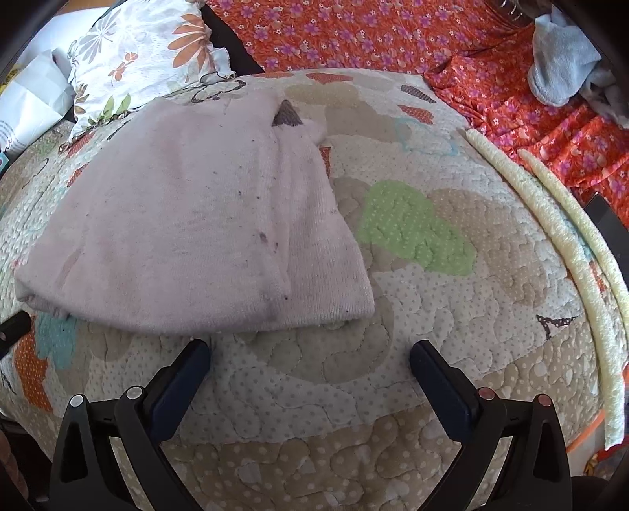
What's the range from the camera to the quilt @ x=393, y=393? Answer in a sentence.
Along the camera's viewing axis, the quilt @ x=393, y=393 is 10.0 centimetres out.
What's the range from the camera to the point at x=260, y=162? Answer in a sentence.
Along the camera's viewing axis, the point at x=260, y=162 is 10.7 centimetres out.
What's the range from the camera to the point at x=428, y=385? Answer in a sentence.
Along the camera's viewing axis, the point at x=428, y=385 is 8.6 centimetres out.
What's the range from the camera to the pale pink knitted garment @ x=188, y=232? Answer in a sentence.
Along the camera's viewing axis, the pale pink knitted garment @ x=188, y=232 is 10.0 centimetres out.
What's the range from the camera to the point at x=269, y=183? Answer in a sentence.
Along the camera's viewing axis, the point at x=269, y=183 is 10.0 centimetres out.
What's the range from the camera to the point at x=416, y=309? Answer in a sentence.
Along the camera's viewing axis, the point at x=416, y=309 is 12.2 centimetres out.
